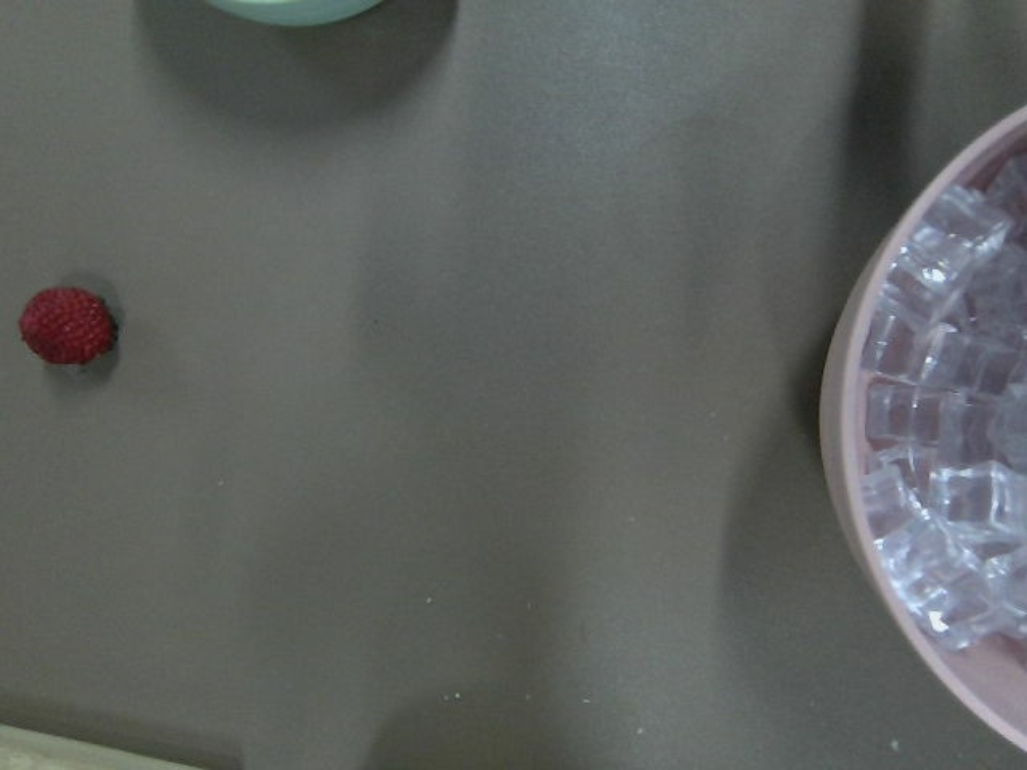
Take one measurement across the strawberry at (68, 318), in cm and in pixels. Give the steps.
Physical size ≈ 2.9 cm
Edges: (68, 287), (68, 363)
Size in pixels = 363 − 287 = 76 px
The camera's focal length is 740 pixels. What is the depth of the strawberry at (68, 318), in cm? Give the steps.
Depth = focal length × physical size ÷ size in pixels = 740 × 2.9 ÷ 76 = 28.2 cm
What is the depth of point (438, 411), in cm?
29.9
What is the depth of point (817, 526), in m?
0.289
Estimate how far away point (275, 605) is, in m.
0.301
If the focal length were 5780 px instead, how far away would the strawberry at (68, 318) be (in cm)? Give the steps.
Depth = focal length × physical size ÷ size in pixels = 5780 × 2.9 ÷ 76 = 220.6 cm
